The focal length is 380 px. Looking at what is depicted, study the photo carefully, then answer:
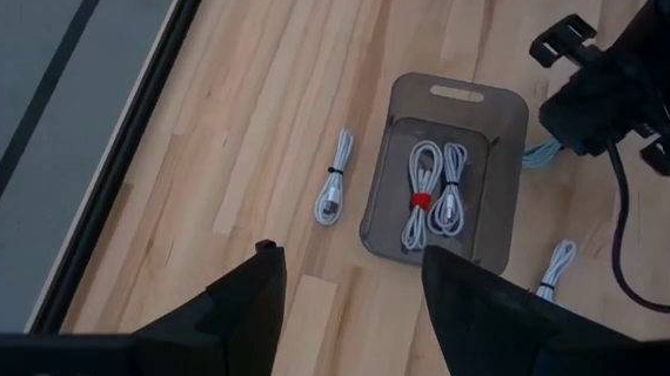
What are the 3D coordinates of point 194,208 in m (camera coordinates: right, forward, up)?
(-0.172, 0.461, -0.025)

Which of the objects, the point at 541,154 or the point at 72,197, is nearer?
the point at 541,154

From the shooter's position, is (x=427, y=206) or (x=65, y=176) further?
(x=65, y=176)

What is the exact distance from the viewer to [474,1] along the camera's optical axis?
1.759ft

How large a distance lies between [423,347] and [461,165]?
0.21 meters

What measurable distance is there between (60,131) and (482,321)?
1.87 m

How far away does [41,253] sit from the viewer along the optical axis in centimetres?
138.3

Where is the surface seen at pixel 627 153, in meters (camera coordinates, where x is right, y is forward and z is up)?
(0.355, 0.466, 0.042)

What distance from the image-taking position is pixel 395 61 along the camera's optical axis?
511 millimetres

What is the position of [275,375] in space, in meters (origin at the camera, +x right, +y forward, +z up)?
(-0.064, 0.403, -0.203)

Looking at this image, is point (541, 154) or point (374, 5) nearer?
point (541, 154)

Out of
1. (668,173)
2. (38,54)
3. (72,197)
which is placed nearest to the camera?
(668,173)

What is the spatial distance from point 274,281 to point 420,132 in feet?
1.38

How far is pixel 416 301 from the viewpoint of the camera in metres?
0.42

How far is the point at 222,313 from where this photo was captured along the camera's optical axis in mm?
64

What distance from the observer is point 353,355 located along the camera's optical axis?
0.41 meters

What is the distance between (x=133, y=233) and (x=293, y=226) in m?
0.20

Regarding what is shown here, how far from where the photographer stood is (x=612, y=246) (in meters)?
0.43

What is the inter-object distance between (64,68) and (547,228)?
6.263ft

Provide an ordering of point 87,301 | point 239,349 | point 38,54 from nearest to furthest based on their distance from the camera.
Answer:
1. point 239,349
2. point 87,301
3. point 38,54

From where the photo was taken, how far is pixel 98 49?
5.337ft

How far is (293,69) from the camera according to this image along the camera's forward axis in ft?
1.68

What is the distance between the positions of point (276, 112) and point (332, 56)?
10.8cm
